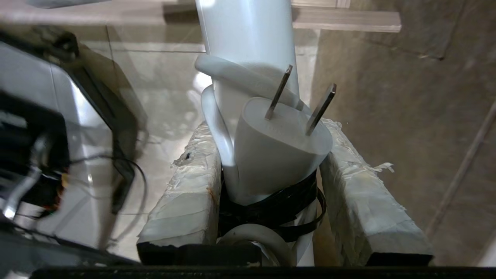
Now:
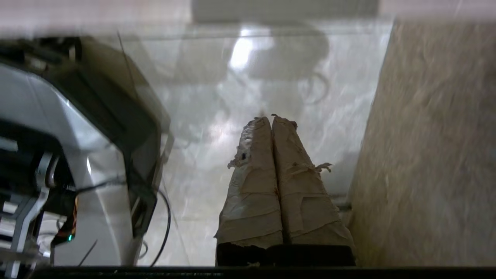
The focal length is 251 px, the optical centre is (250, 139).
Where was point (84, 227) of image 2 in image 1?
[69, 199]
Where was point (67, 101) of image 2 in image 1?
[77, 87]
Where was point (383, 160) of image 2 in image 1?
hidden
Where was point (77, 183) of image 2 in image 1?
[71, 155]
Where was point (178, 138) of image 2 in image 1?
[153, 135]
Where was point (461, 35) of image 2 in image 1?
[347, 56]
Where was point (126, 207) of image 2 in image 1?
[108, 181]
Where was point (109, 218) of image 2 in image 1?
[92, 190]
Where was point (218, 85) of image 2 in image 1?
[189, 91]
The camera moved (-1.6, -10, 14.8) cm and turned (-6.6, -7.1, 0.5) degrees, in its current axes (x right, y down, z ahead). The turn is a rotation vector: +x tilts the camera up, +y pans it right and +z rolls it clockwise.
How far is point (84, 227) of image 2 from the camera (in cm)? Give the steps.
In image 1: (69, 199)
Lens distortion: small
Corrected for the turn = (69, 199) rotated by (6.6, 7.1, -0.5) degrees = (116, 167)
Parallax in y = 167 - 227 = -60 px
Pixels from centre = 167 - 139 = 28 px
Depth = (focal length * move down - pixels from centre * move ahead) / parallax = (251 * (-10) - 28 * 14.8) / (-60) = (-2510 - 414.4) / (-60) = -2924.4 / (-60) = 48.7 cm
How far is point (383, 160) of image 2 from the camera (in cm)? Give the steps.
In image 1: hidden, so can't triangulate
Depth ≈ 58.3 cm
